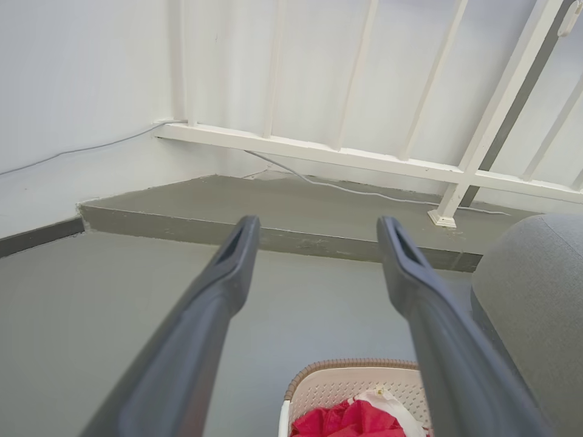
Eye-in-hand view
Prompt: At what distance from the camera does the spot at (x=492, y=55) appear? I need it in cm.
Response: The spot at (x=492, y=55) sits about 73.9 cm away.

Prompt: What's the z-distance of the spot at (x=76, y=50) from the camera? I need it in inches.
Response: That's 21.5 in.

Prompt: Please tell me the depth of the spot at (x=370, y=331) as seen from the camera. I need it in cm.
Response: Somewhere near 64.1 cm.

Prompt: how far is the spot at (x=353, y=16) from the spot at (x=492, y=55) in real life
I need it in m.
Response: 0.389 m or so.

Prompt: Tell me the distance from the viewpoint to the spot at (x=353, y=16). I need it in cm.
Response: 78.1 cm from the camera.

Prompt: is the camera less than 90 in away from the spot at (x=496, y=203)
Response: Yes.

